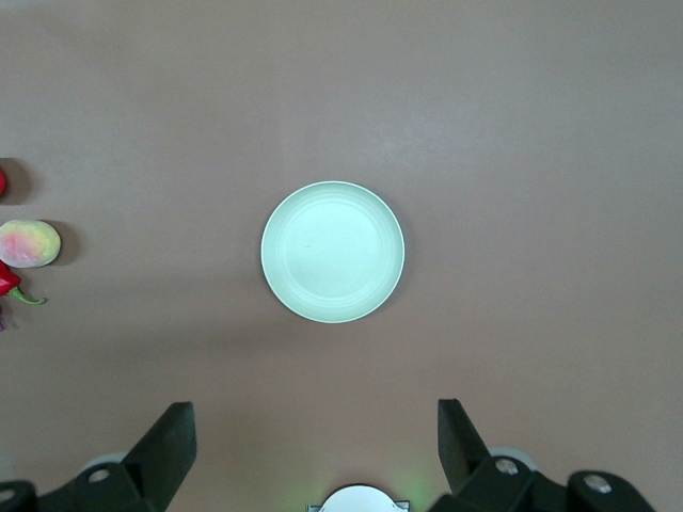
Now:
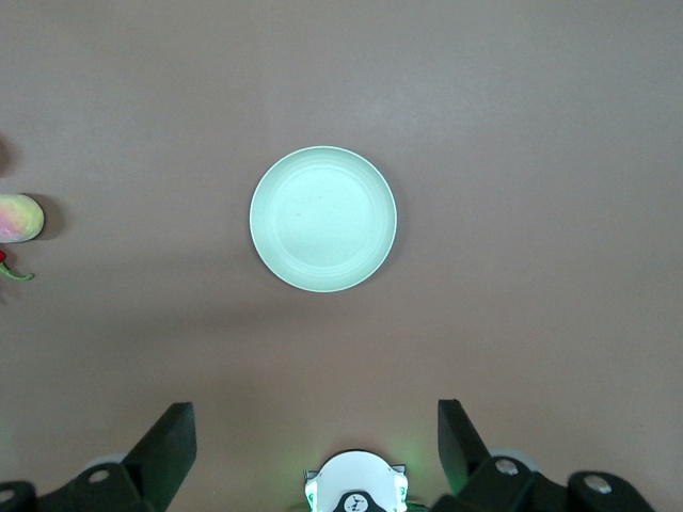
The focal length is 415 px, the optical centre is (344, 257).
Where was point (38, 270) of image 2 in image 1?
[51, 295]
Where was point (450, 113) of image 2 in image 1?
[457, 152]
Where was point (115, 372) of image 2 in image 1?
[120, 399]
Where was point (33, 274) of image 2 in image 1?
[46, 299]
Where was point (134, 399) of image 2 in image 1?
[138, 427]
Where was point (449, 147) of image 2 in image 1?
[456, 184]
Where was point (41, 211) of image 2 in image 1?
[58, 238]
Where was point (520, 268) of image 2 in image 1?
[525, 302]
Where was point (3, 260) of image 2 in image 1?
[18, 285]
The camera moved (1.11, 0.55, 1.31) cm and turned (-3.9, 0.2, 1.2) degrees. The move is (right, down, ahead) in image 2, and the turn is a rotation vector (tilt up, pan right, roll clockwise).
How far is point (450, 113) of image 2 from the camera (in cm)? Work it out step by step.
Match in image 1: (457, 152)
Lens distortion: small
Corrected for the turn = (457, 152) rotated by (3.9, -0.2, -1.2) degrees = (455, 119)
Disparity in y = 119 - 113 = 6 px, too small to triangulate
Depth ≈ 62.3 cm
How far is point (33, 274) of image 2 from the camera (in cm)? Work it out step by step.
Match in image 1: (46, 299)
Lens distortion: small
Corrected for the turn = (46, 299) rotated by (3.9, -0.2, -1.2) degrees = (46, 277)
Disparity in x = 46 - 33 = 13 px
Pixels from centre = 46 - 344 = -298 px
Depth = (focal length * move right - pixels from centre * move ahead) / disparity = (415 * 1.11 - (-298) * 1.31) / 13 = (460.65 - (-390.38)) / 13 = 851.03 / 13 = 65.5 cm
